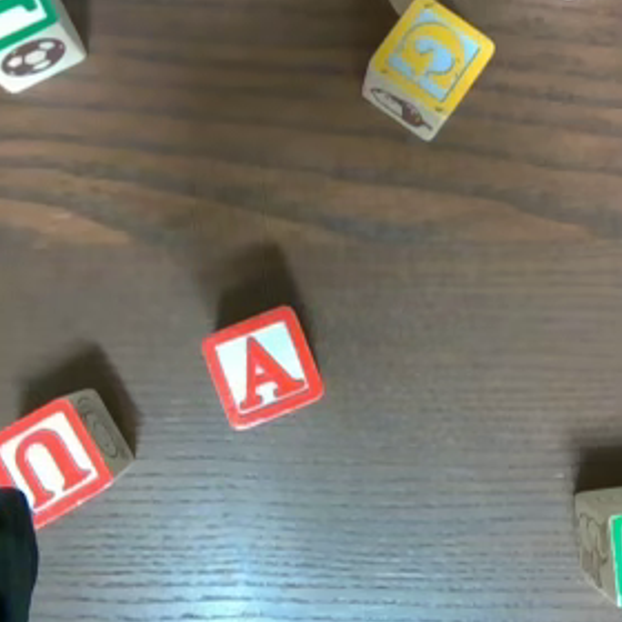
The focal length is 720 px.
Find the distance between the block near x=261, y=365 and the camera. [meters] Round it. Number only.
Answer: 0.22
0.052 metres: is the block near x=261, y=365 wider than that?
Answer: No.
